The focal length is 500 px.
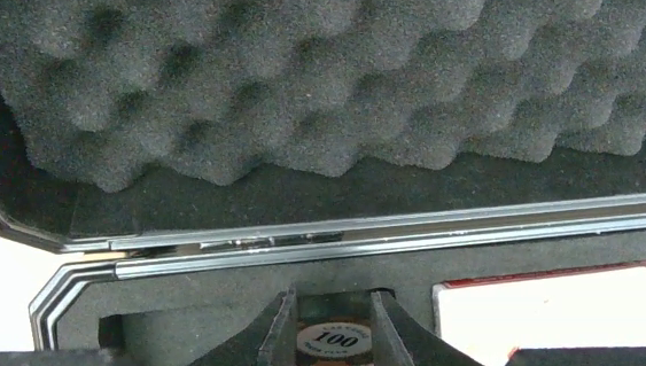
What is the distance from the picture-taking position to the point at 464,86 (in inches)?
5.61

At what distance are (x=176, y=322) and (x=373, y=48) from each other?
115 mm

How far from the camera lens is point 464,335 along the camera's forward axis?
15.5cm

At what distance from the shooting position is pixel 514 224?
15.8 cm

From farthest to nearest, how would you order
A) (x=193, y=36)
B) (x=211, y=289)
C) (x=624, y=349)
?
1. (x=211, y=289)
2. (x=193, y=36)
3. (x=624, y=349)

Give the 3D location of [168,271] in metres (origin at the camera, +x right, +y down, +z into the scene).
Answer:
(-0.046, 0.026, 0.151)

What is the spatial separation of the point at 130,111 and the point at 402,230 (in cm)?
8.6

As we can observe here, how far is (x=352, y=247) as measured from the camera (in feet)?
0.506

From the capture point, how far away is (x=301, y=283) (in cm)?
15.5

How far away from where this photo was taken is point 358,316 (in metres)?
0.162

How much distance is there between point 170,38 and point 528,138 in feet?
0.354

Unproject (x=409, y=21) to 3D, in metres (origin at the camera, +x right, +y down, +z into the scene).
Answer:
(0.022, -0.041, 0.125)

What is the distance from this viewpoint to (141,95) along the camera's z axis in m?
0.132

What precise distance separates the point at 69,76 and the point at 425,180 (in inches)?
4.06

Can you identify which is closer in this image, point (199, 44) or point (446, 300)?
point (199, 44)

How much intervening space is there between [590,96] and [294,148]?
0.091 meters

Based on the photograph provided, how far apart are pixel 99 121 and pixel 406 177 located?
0.090 m

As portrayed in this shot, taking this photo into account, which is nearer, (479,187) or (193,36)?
(193,36)

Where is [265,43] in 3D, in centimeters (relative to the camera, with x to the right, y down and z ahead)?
(-1.4, -3.5, 12.4)

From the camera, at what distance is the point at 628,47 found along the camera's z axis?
0.432 feet

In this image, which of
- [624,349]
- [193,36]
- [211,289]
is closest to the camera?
[624,349]

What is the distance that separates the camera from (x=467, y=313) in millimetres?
155
